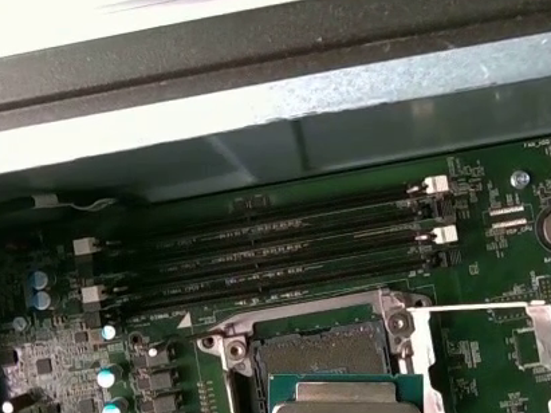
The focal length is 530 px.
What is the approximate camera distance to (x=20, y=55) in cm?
8.8

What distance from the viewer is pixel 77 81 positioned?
0.287 ft

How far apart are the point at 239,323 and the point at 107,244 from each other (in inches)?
2.62

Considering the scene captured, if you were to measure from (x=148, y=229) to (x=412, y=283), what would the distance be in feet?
0.388

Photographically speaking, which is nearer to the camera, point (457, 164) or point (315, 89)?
point (315, 89)

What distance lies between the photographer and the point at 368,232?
0.227m

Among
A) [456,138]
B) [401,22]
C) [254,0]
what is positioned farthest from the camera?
[254,0]

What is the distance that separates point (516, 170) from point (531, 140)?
0.051 feet

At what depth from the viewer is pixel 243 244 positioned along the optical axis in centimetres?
23.3

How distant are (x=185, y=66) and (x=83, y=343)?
18.7cm

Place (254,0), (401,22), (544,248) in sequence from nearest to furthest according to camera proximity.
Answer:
(401,22), (544,248), (254,0)

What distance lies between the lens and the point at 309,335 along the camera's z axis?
0.743ft

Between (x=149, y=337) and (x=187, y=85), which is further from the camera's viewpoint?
(x=149, y=337)

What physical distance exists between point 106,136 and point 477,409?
0.200 metres

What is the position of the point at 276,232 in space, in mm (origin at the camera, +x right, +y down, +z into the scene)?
(1, 11, 231)

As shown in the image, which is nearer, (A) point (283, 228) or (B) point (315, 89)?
(B) point (315, 89)

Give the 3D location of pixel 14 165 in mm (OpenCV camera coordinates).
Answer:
(-43, -7, 90)

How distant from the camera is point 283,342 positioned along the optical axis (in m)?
0.227

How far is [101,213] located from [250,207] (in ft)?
0.218

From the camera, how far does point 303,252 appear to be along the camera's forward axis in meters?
0.229

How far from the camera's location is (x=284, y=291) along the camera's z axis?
0.753ft

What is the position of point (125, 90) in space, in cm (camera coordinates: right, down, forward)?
(-2.4, -1.9, 8.9)

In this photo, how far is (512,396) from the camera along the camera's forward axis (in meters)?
0.218
